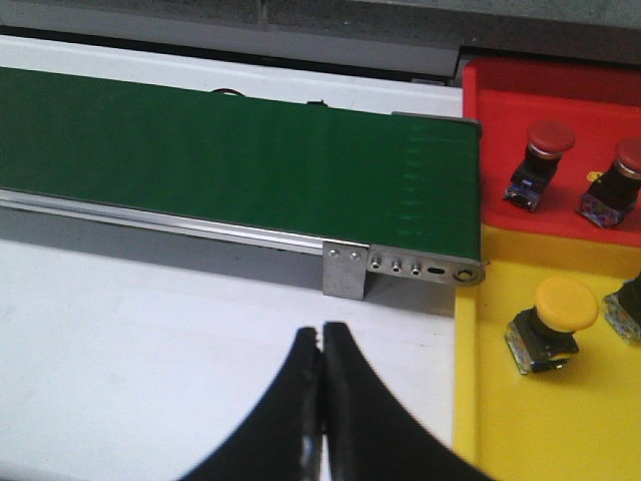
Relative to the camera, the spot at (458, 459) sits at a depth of 64 millimetres.
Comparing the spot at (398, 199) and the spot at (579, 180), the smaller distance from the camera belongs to the spot at (398, 199).
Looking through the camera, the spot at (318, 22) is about 549 millimetres away.
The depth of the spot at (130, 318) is 391 millimetres.
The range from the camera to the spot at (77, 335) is 382 millimetres.
